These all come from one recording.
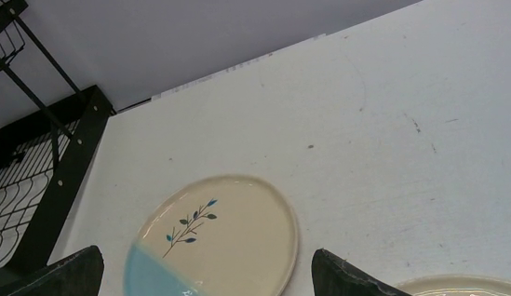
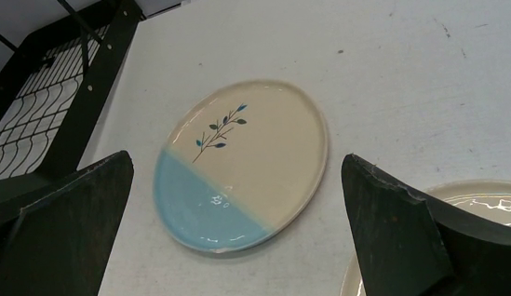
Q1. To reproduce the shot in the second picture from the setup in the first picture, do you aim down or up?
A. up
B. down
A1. B. down

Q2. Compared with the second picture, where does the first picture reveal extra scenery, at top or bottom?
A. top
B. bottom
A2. A. top

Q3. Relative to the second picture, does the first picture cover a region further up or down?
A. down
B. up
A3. B. up

